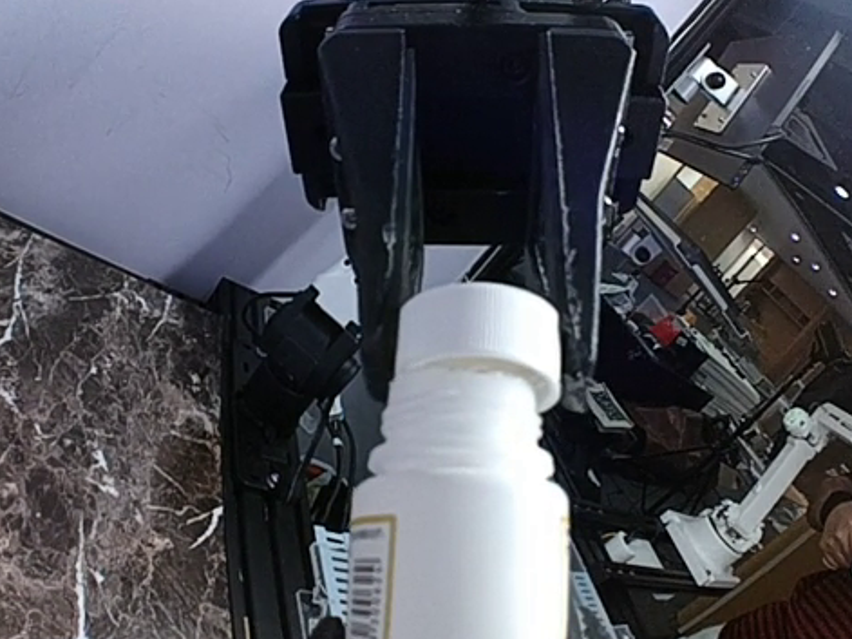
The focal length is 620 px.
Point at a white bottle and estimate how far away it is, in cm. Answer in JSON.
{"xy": [460, 551], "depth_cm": 7.6}
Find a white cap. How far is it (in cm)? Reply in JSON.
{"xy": [500, 324], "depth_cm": 9.0}
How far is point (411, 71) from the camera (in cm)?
12.5
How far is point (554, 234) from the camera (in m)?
0.110
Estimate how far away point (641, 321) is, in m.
3.845
